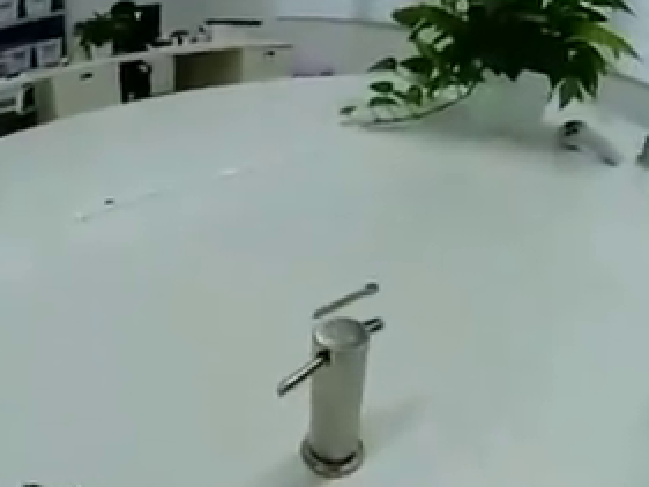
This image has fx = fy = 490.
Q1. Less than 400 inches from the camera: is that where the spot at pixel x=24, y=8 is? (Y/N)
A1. Y.

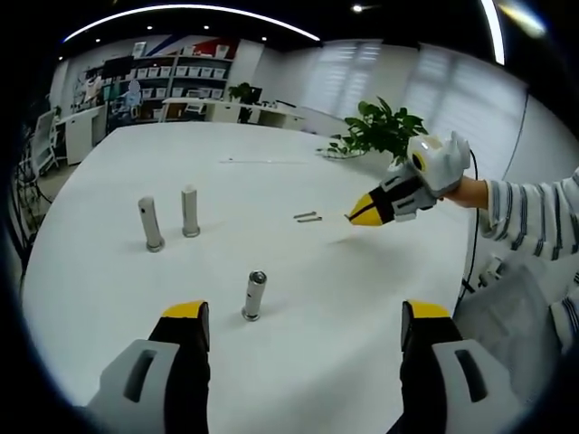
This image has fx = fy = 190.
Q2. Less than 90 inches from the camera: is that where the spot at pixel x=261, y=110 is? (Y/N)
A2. N.

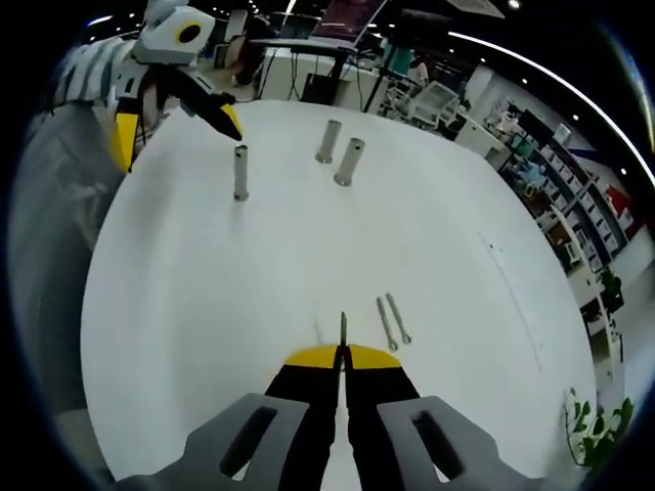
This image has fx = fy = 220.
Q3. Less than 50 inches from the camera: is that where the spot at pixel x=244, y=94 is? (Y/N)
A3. N.

